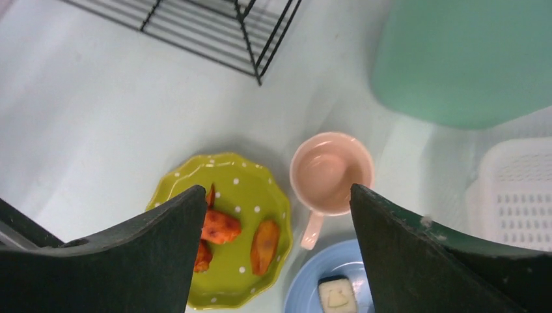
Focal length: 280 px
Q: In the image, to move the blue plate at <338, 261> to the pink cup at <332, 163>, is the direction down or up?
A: up
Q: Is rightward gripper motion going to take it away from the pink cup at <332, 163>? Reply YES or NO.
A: NO
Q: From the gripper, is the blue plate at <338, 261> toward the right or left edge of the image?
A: right
